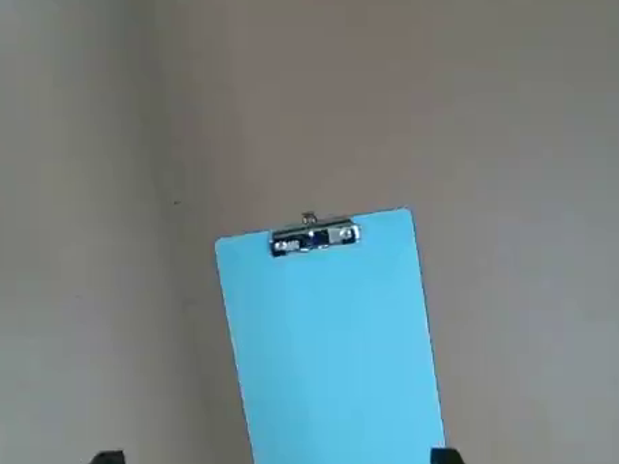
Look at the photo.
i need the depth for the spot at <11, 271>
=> Around 59.8 cm
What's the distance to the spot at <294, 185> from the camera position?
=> Around 59.3 cm
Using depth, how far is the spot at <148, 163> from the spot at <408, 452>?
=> Around 44.4 cm
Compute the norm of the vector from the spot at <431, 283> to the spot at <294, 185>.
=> Around 18.9 cm
